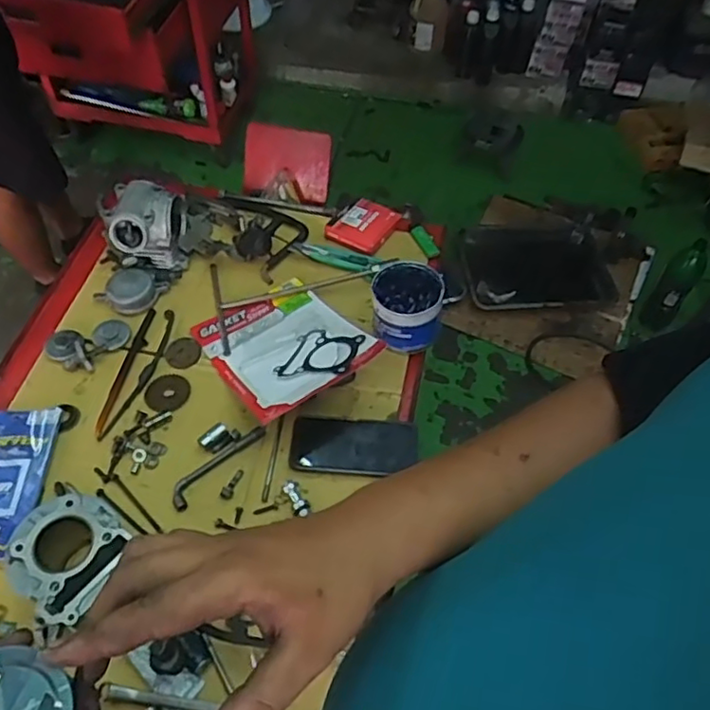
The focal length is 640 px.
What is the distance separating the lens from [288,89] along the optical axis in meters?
2.450

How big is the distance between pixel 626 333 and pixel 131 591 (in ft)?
6.075

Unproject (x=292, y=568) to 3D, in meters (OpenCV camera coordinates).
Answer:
(-0.031, 0.106, 0.315)

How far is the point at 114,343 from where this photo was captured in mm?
944

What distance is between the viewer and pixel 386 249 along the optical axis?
1.096 m

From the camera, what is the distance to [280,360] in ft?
2.928

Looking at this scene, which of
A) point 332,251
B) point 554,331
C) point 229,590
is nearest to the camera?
point 229,590

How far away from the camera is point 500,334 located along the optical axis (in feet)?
6.053

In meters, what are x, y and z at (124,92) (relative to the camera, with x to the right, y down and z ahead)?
(-0.752, -0.857, 2.097)

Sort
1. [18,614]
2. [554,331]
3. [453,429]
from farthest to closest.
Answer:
[554,331]
[453,429]
[18,614]

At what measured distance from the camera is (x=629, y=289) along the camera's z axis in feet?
6.570

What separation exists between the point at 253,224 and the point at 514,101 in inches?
73.22

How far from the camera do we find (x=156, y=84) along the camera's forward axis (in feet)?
6.186

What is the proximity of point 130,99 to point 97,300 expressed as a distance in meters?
1.398

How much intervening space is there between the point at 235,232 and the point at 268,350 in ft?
0.813

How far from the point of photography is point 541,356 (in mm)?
1818

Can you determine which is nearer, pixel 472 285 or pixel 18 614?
pixel 18 614

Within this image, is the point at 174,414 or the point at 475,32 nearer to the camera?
the point at 174,414

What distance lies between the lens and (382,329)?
927 mm

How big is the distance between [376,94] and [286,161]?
1521 mm

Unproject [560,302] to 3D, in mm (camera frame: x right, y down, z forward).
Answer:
(610, -154, 1884)

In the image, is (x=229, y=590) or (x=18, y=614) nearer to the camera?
(x=229, y=590)

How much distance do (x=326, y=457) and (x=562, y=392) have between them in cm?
44.7
